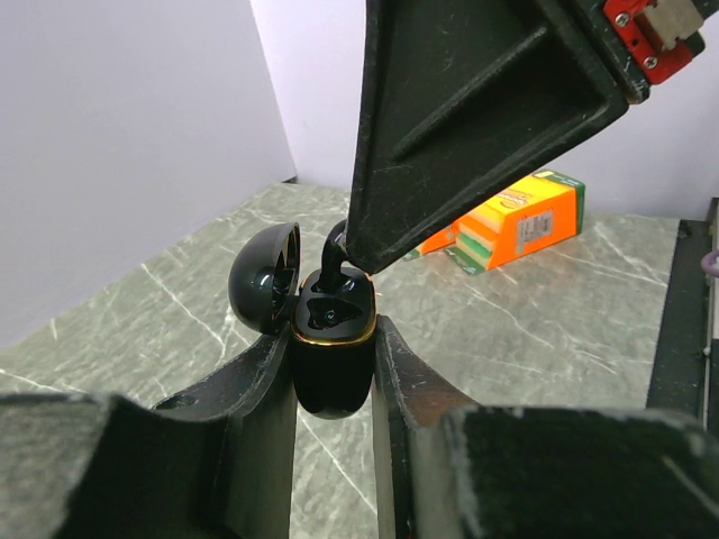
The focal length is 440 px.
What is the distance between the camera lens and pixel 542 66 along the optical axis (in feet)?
0.327

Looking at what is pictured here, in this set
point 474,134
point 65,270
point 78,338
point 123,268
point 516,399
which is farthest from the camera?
point 123,268

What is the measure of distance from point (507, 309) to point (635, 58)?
15.57 inches

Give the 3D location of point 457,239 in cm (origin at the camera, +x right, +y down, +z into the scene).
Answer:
(12.9, -4.2, 56.9)

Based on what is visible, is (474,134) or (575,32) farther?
(474,134)

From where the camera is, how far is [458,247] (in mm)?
568

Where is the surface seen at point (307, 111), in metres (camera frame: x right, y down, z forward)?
(-0.097, -0.306, 0.835)

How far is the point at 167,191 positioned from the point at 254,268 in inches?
27.65

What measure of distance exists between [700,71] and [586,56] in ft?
1.809

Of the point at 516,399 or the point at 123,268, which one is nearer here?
the point at 516,399

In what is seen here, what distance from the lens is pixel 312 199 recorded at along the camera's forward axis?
0.807m

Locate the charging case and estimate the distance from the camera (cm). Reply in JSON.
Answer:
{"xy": [334, 337], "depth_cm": 11.3}

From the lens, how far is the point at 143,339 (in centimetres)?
54.1

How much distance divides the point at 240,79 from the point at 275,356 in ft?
2.640

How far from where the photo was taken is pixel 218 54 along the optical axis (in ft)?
2.446

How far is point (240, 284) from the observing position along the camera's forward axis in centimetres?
10.7

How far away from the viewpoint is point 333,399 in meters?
0.118

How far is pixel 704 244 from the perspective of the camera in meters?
0.503
